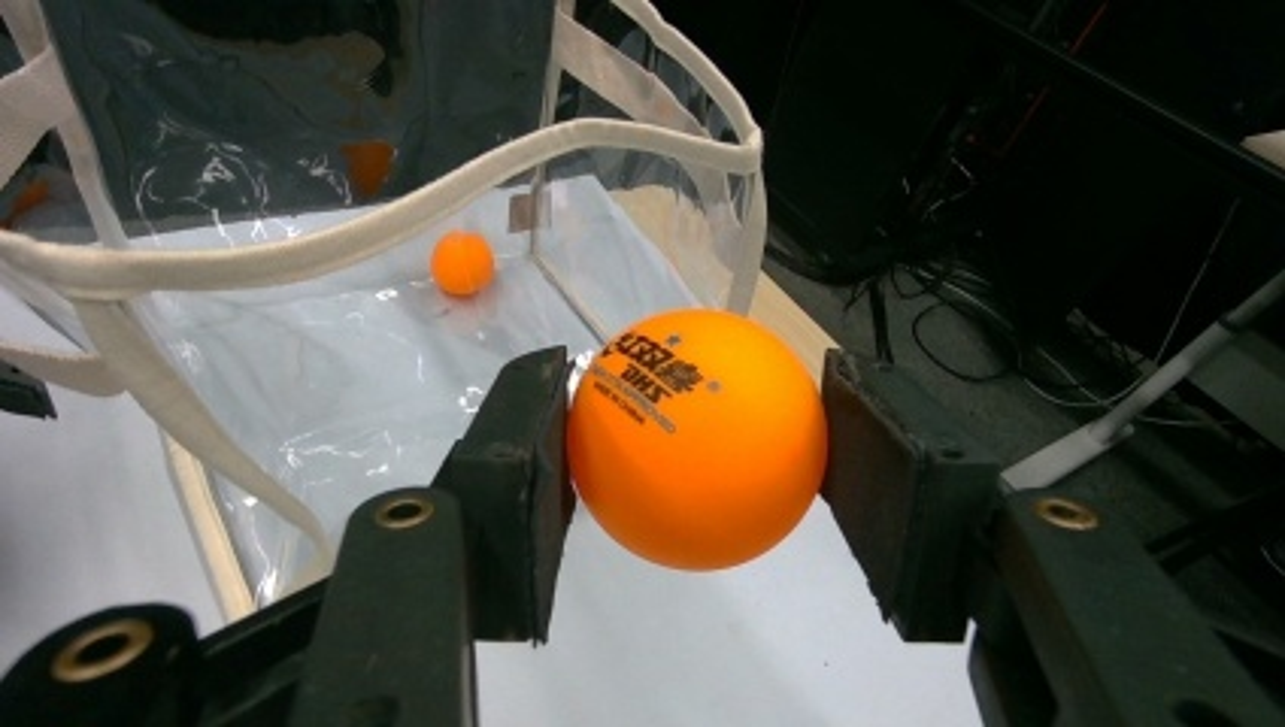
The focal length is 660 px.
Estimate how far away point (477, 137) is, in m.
0.402
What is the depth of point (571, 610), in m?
0.311
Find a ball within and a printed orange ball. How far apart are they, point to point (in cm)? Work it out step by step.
Ball within: pixel (462, 262), depth ≈ 41.8 cm
Printed orange ball: pixel (698, 440), depth ≈ 7.2 cm
Offset in the image plane ≈ 14.0 cm
Depth offset = 41.8 - 7.2 = 34.6 cm
Distance = √(offset in the image plane² + depth offset²) = √(14.0² + 34.6²) = 37.3 cm
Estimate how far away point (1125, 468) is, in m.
1.411
